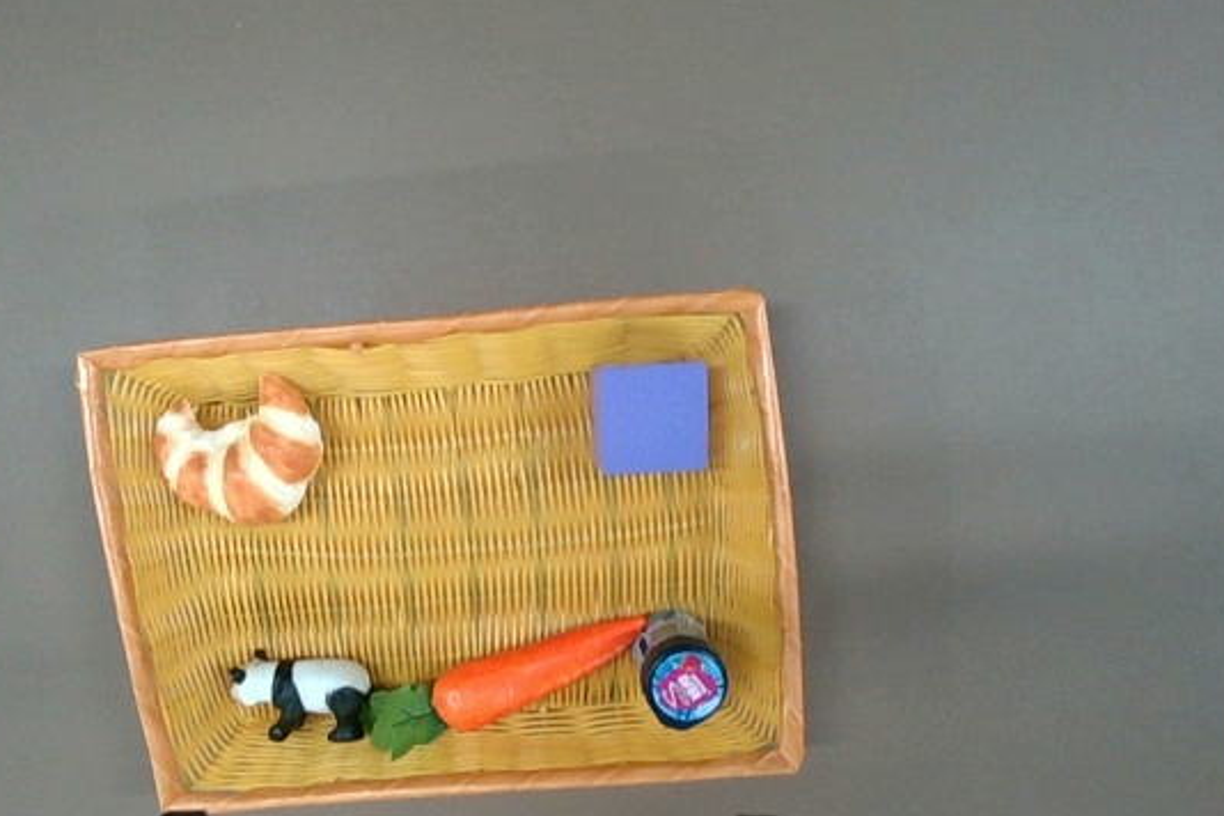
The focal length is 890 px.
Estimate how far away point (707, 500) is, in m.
0.56
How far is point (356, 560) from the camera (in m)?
0.58
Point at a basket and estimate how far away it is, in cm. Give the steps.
Pixel: (461, 532)
Edges: (113, 583), (792, 528)
Size in pixels = √((792 - 113)² + (583 - 528)²) = 681 px
True size ≈ 39.7 cm
Distance = focal length · true size / size in pixels = 890 · 39.7 / 681 = 51.9 cm
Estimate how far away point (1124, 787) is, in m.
0.59
